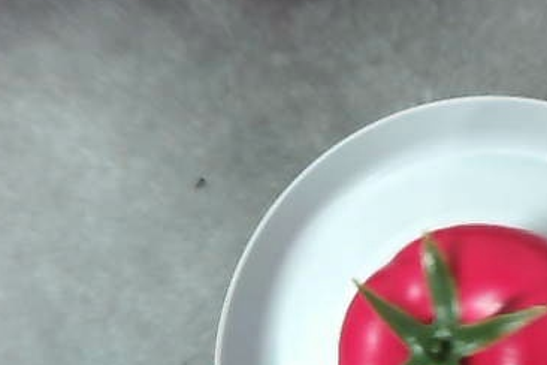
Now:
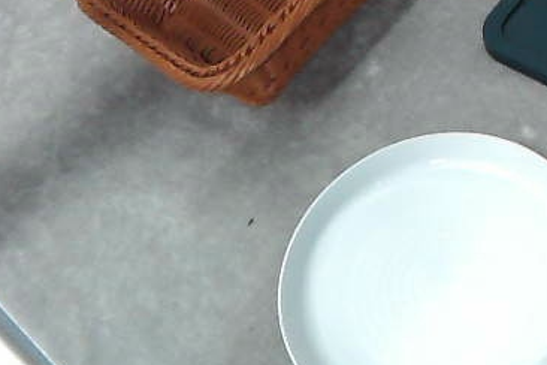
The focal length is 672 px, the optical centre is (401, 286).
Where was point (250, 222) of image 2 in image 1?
[199, 183]
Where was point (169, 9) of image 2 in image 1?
out of view
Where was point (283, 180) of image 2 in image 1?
[254, 120]
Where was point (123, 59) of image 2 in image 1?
out of view
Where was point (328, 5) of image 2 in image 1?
out of view
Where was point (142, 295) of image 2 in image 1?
[43, 272]
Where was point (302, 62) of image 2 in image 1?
out of view
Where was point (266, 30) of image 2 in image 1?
out of view
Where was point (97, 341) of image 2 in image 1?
out of view
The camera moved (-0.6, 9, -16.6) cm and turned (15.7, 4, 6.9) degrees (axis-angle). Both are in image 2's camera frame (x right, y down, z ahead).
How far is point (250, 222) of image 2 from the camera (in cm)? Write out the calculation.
In image 1: (199, 183)
Lens distortion: small
Corrected for the turn = (199, 183) rotated by (-15.7, -4, -6.9) degrees = (146, 396)
Disparity in y = 396 - 222 = 174 px
Pixels from centre = 396 - 286 = 110 px
Depth = (focal length * move down - pixels from centre * move ahead) / disparity = (672 * 9 - 110 * (-16.6)) / 174 = (6048 - (-1826)) / 174 = 7874 / 174 = 45.3 cm
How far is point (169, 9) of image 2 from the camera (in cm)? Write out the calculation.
In image 1: out of view, so can't triangulate
Estimated depth ≈ 54.3 cm
